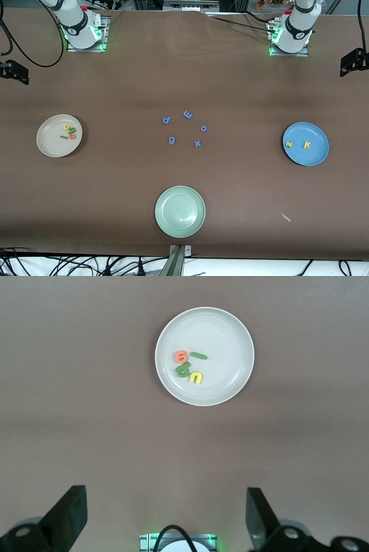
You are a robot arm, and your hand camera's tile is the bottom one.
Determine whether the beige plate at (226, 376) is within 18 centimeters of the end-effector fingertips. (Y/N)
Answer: N.
